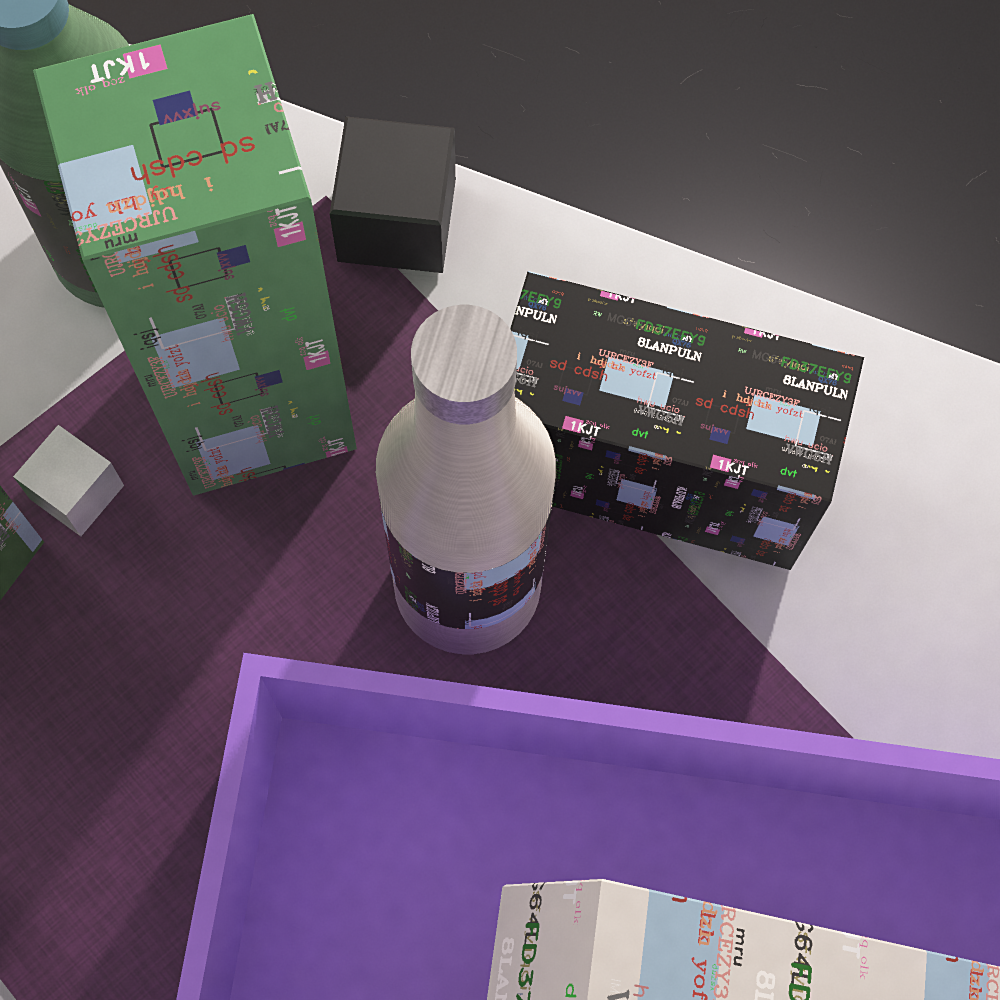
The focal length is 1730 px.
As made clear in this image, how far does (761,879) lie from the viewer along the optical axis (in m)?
0.665

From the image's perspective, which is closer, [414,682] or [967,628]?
[414,682]

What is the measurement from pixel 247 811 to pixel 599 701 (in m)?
0.149

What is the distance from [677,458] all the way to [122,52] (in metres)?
0.239

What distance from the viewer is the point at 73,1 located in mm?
1577

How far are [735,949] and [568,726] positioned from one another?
10.9 cm

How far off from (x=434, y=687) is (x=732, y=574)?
0.514 ft

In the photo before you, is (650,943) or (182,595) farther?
(182,595)

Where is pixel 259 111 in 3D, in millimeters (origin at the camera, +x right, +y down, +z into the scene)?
(-74, -119, 530)

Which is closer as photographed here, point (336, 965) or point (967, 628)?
point (336, 965)

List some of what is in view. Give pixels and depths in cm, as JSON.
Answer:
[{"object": "box", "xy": [683, 418], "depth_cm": 63.6}, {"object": "block", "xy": [393, 194], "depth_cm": 71.1}]

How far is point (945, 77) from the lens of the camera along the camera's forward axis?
156.3 centimetres

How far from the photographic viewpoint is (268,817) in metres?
0.670

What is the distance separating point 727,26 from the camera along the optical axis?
5.175 ft

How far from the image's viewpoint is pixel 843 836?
67.1 cm

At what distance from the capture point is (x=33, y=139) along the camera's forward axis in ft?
2.033

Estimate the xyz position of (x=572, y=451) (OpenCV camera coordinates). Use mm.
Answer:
(27, -18, 651)

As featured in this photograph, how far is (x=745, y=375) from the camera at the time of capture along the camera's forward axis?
64.2 cm
